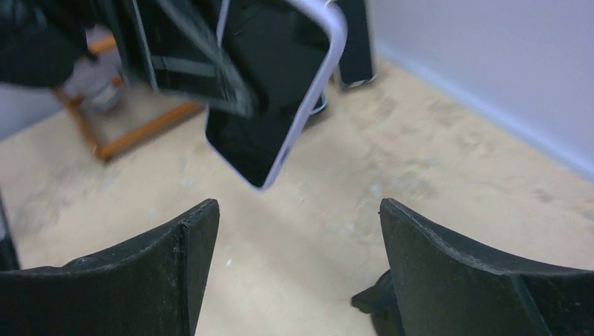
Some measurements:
you're the gripper. is the phone at pixel (283, 34) less than 0.14m from your fingertips?
[1] No
[2] Yes
[2]
